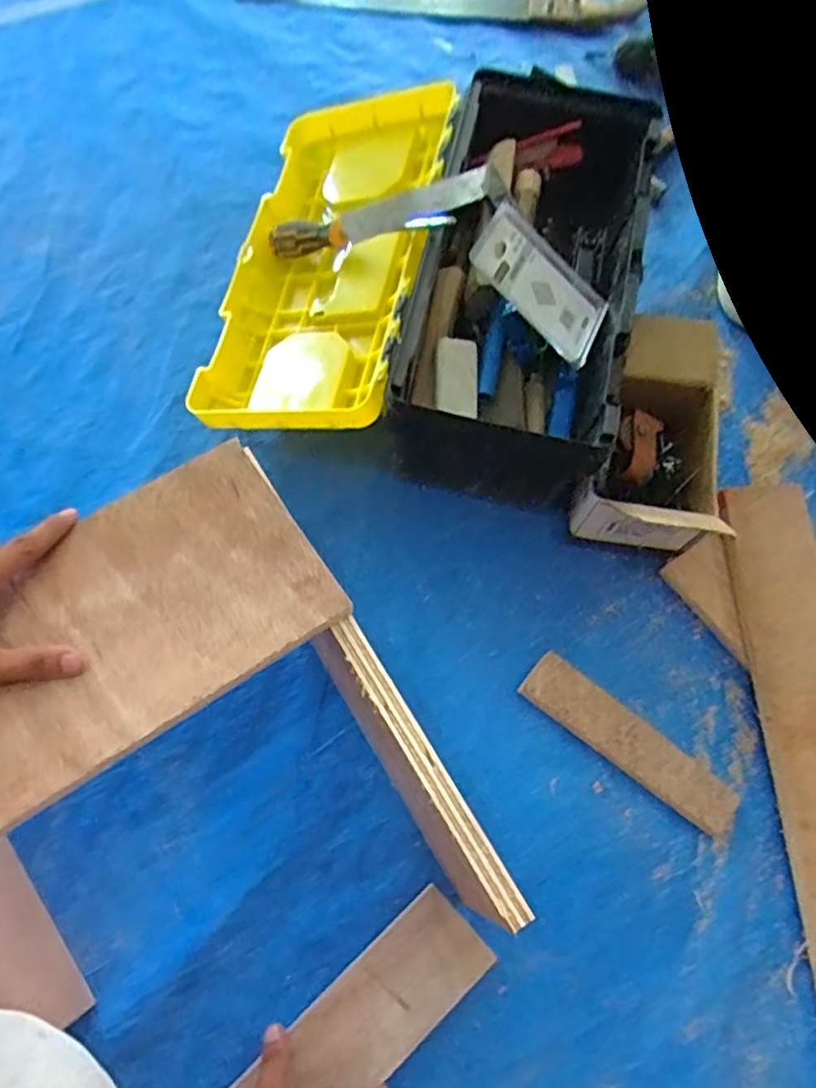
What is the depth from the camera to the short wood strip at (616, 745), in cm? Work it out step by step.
Opposite edges: (531, 669), (733, 821)
True size across the view ~ 23.2 cm
Size in pixels = sqrt((733 - 531)**2 + (821 - 669)**2) = 253 px
Focal length ~ 660 px
Distance from the camera = focal length * true size / size in pixels = 660 * 23.2 / 253 = 60.5 cm
